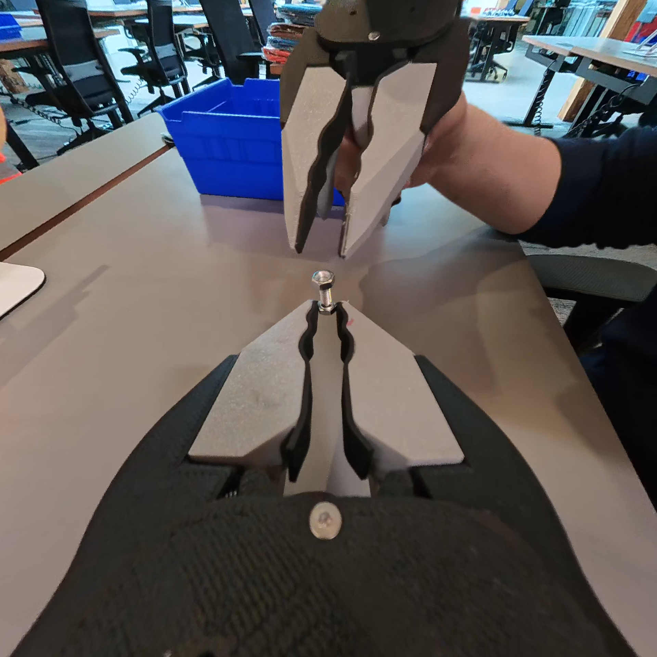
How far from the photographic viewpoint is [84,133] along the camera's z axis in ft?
7.91

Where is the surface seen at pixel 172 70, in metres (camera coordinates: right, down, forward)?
(-1.655, -2.744, 2.933)

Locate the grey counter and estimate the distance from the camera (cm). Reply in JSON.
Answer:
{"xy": [142, 284], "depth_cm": 28.3}

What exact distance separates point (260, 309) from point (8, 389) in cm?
19.5

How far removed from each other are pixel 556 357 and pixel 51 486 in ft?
1.21

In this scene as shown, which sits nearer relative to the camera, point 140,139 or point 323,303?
point 323,303

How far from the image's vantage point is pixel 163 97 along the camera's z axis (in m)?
3.11

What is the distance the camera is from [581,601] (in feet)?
0.14

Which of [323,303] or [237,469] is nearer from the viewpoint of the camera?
[237,469]

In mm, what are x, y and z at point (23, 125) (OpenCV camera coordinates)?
(-3358, -2230, 3031)

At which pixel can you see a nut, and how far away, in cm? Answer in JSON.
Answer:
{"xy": [325, 310], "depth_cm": 14.1}

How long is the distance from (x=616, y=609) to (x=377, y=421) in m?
0.18

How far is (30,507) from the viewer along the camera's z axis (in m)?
0.16

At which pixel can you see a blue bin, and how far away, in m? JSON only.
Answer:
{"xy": [227, 156], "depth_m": 0.357}

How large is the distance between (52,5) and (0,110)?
281.1 cm

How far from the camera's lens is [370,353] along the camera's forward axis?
9.6cm

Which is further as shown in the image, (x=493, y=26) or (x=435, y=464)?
(x=493, y=26)

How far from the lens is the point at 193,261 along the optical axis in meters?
0.31

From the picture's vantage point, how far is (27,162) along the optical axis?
207.8 cm

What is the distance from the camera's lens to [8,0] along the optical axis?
3367 mm
